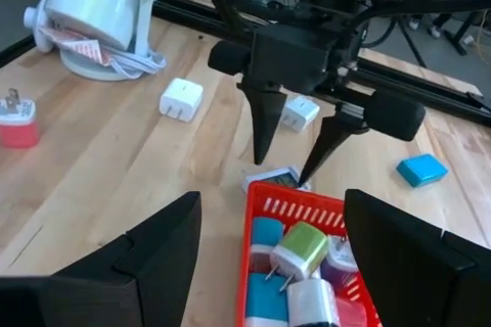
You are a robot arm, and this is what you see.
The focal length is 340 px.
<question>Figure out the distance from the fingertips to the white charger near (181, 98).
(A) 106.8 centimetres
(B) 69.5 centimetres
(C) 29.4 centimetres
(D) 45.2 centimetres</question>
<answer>(C) 29.4 centimetres</answer>
